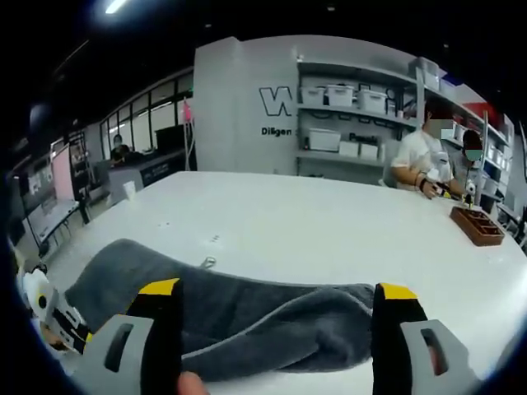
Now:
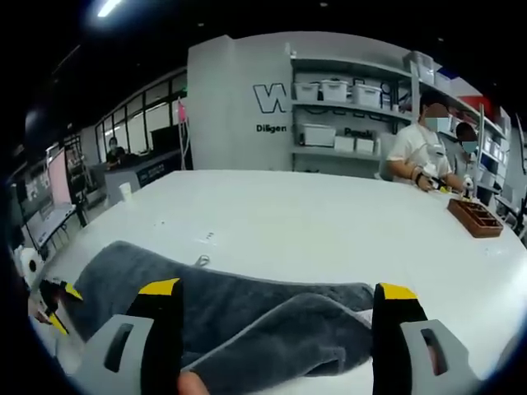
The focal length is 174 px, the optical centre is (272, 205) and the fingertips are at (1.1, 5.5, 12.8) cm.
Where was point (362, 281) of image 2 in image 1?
[365, 282]
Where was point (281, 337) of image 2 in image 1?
[284, 334]
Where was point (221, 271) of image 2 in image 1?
[226, 273]
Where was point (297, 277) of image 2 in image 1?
[301, 279]
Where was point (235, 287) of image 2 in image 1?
[240, 289]
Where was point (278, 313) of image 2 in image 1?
[282, 311]
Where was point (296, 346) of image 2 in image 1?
[299, 342]
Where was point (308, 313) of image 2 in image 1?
[312, 312]
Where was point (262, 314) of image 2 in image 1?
[266, 313]
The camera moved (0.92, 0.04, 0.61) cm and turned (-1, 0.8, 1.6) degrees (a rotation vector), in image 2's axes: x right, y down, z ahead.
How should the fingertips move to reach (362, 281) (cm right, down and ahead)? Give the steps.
Same point in image 1: (365, 282)
Lens distortion: too large to triangulate
Estimated depth ≈ 28.8 cm
Right of the camera ≈ 17.9 cm
Down from the camera ≈ 15.2 cm
Offset = (right, down, depth) - fingertips = (17.9, 15.2, 28.8) - (1.1, 5.5, 12.8) = (16.8, 9.7, 16.0) cm
Between the fingers? no
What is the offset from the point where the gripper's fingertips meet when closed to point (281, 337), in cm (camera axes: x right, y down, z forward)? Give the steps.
Same point in image 1: (284, 334)
Lens distortion: too large to triangulate
Estimated depth ≈ 20.2 cm
Right of the camera ≈ 1.3 cm
Down from the camera ≈ 19.5 cm
Offset = (right, down, depth) - fingertips = (1.3, 19.5, 20.2) - (1.1, 5.5, 12.8) = (0.2, 14.0, 7.4) cm
Between the fingers? no
